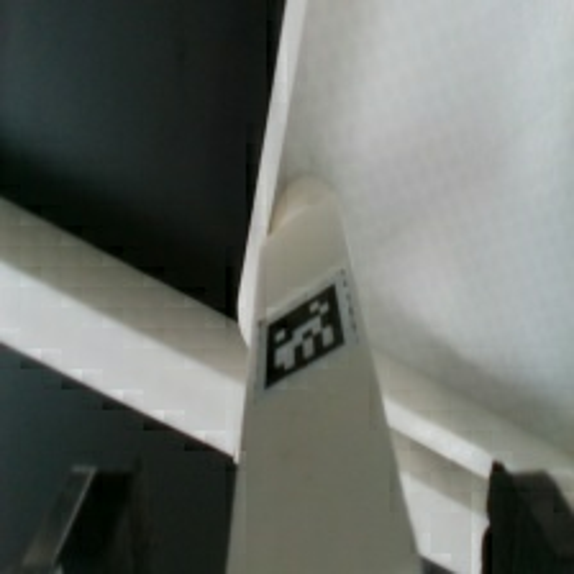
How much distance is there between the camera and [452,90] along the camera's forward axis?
165mm

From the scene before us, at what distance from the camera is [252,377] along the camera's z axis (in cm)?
9.9

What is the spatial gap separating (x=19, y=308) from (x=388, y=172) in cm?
15.0

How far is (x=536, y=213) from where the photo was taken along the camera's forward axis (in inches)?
6.92

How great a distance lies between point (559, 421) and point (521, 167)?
0.258ft

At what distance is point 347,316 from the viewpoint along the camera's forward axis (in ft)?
0.327

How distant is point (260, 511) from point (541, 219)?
159mm

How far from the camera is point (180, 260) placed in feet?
0.601

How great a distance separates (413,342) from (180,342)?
0.105m

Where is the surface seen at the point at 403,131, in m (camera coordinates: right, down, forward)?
(0.047, -0.035, 0.168)

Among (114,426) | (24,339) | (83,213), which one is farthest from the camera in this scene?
(114,426)

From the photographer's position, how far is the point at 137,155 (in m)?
0.173

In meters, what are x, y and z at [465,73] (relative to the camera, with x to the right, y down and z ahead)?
(0.070, -0.047, 0.163)

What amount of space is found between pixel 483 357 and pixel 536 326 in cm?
2.5

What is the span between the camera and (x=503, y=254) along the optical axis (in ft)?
0.590

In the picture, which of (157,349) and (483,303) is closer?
(157,349)

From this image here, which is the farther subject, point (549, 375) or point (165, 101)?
point (549, 375)

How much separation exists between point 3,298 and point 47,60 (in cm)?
5.6

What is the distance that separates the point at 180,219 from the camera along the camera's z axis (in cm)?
17.9

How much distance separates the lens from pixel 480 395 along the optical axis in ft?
0.639

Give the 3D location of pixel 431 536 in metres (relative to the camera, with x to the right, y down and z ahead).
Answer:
(0.063, 0.064, 0.182)

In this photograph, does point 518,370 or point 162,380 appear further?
point 518,370

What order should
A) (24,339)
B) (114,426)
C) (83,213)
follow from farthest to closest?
1. (114,426)
2. (83,213)
3. (24,339)
